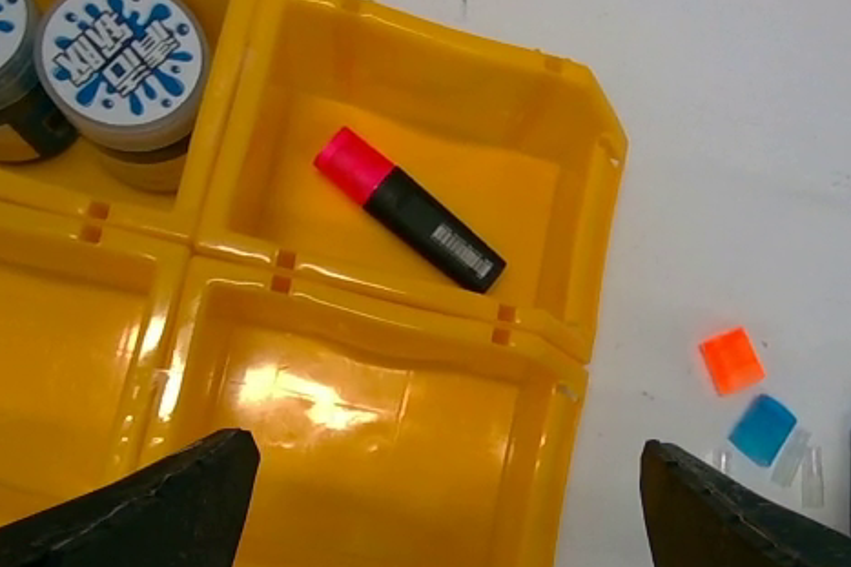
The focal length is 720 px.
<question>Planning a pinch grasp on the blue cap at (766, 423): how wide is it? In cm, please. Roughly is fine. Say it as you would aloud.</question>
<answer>three centimetres</answer>
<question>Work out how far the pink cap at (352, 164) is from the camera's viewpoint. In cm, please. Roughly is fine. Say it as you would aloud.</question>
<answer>thirty-four centimetres</answer>
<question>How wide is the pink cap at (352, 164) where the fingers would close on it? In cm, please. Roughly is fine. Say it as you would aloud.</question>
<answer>three centimetres</answer>
